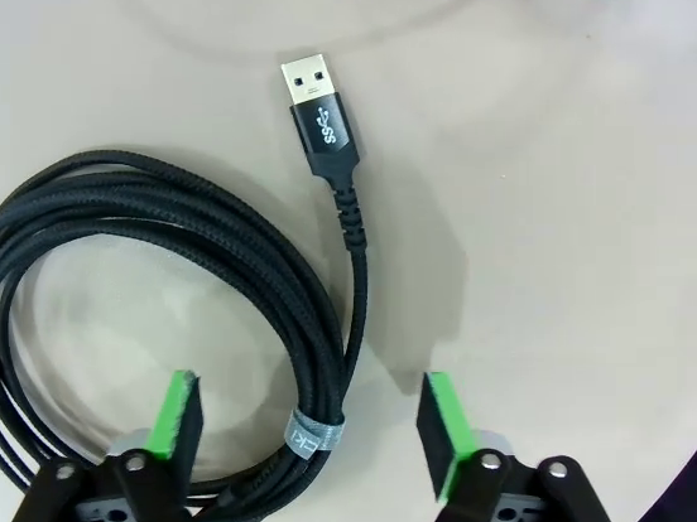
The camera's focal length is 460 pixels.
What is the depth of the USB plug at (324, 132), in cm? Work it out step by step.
Actual size ≈ 5.7 cm
Edges: (300, 60), (365, 248)
Size in the image = √((365 − 300)² + (248 − 60)²) = 199 px
Depth = focal length × actual size ÷ size in the image = 460 × 5.7 ÷ 199 = 13.2 cm
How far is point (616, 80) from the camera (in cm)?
11.4
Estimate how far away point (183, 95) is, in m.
0.126
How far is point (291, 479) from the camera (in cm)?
14.9
